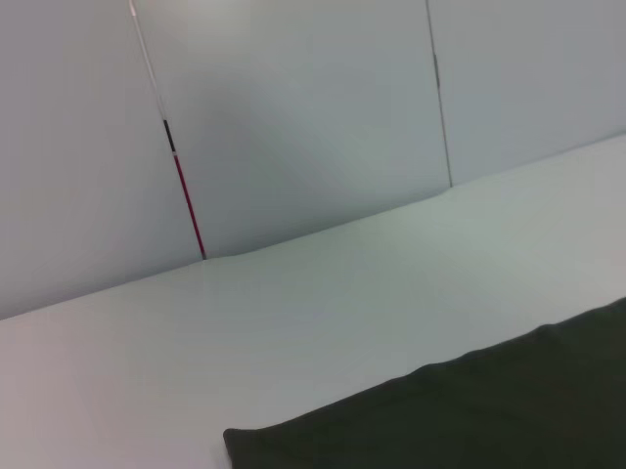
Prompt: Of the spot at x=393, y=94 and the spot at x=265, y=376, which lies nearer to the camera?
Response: The spot at x=265, y=376 sits closer.

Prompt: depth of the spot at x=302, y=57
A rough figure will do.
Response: Roughly 80 centimetres from the viewpoint.

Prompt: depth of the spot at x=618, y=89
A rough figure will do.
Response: Depth: 97 centimetres.

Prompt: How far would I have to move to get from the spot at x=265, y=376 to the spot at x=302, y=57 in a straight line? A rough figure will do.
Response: I get 46 centimetres.

